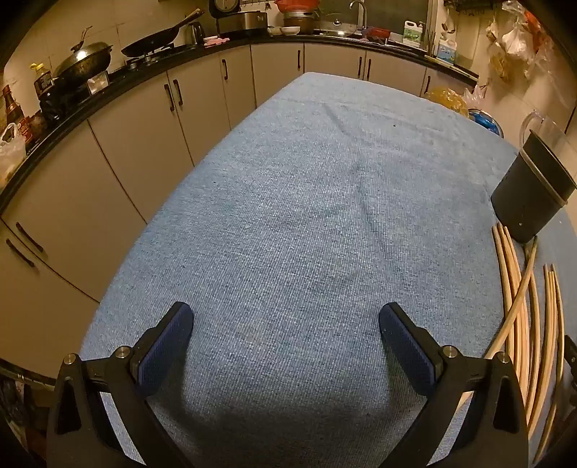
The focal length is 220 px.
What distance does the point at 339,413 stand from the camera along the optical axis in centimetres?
8.3

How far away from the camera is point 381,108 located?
0.284 m

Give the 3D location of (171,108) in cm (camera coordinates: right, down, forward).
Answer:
(-48.2, -55.3, 71.8)

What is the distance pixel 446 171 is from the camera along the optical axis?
195 millimetres

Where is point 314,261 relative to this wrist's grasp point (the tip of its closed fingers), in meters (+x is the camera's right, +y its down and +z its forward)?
(0.017, -0.022, 0.004)

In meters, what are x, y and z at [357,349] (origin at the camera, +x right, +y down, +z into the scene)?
(0.037, 0.058, 0.103)

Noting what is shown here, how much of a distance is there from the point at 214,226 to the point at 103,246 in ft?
2.497

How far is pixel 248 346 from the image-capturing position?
10.4 cm

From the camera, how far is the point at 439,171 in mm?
193

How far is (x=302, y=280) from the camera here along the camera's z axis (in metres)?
0.127

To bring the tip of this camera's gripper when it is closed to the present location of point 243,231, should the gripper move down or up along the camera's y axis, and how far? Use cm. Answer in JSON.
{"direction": "up", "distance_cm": 4.1}

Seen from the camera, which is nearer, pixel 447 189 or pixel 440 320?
pixel 440 320

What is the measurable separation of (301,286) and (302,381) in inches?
2.11

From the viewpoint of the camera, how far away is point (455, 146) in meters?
0.235

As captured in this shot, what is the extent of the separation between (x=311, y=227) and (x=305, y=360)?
0.279ft

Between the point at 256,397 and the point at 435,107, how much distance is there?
55.0cm

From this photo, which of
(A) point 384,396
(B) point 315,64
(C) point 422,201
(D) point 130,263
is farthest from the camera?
(B) point 315,64

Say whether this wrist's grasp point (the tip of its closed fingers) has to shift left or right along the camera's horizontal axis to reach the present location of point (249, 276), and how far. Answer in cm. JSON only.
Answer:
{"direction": "left", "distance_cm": 2.2}

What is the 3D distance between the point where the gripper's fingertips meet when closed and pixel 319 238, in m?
0.044

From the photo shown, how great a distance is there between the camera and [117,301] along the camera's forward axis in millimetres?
113

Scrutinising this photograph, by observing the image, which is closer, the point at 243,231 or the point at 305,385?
the point at 305,385

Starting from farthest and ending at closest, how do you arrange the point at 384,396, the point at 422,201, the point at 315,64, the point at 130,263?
the point at 315,64, the point at 422,201, the point at 130,263, the point at 384,396

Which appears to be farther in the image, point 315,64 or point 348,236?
point 315,64

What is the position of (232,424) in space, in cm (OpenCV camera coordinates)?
(-2.7, 9.0, 7.8)

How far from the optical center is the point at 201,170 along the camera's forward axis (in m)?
0.186

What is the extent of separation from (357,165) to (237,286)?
0.151 metres

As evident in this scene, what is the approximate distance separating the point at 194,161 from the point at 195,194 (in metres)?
0.989
